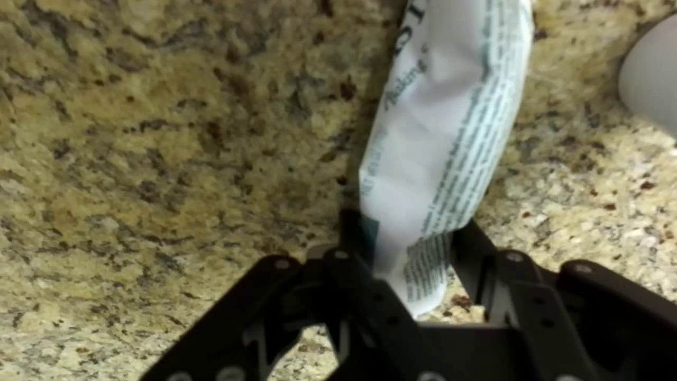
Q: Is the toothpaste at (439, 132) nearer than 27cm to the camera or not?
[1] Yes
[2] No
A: [1]
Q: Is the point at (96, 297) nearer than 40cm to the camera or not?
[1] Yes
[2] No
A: [1]
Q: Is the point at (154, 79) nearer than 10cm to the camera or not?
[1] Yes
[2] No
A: [2]
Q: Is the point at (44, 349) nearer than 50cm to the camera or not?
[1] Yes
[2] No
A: [1]
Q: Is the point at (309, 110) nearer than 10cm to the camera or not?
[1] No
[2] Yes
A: [1]
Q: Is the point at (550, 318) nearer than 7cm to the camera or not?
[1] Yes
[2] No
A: [2]
